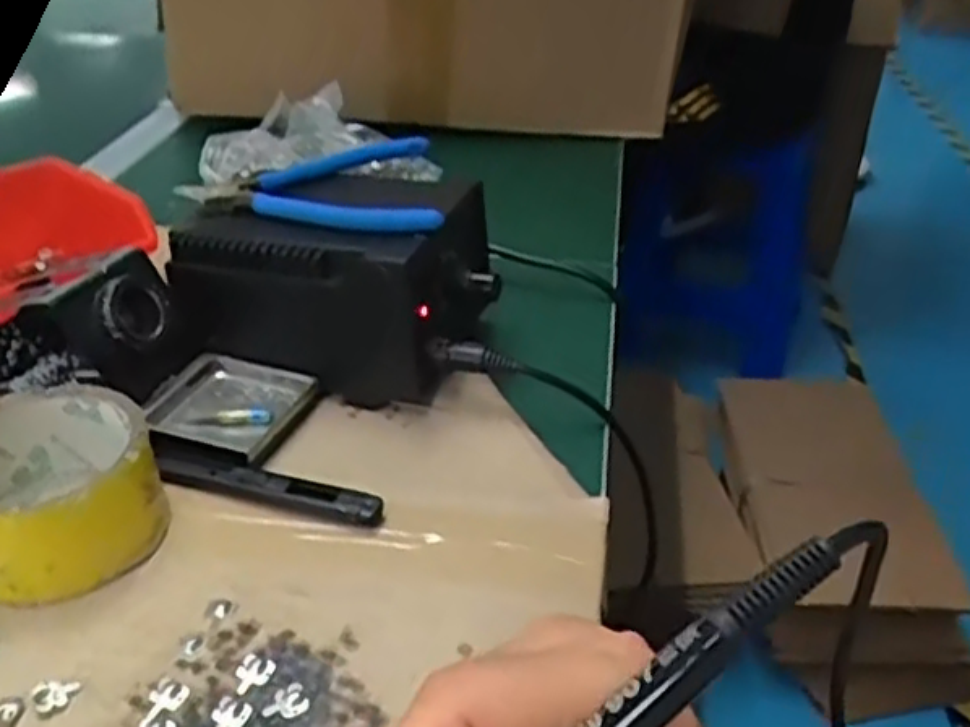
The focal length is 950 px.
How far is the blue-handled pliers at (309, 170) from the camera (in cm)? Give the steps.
Edges: (176, 187), (422, 155)
Real size across the view: about 13.4 cm
Size in the image = sqrt((422 - 176)^2 + (187 - 155)^2) = 248 px
Depth = focal length * real size / size in the image = 950 * 13.4 / 248 = 51.3 cm
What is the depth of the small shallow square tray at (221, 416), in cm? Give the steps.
Edges: (144, 411), (319, 389)
Real size across the view: about 8.8 cm
Size in the image = sqrt((319 - 144)^2 + (411 - 389)^2) = 176 px
Depth = focal length * real size / size in the image = 950 * 8.8 / 176 = 47.5 cm
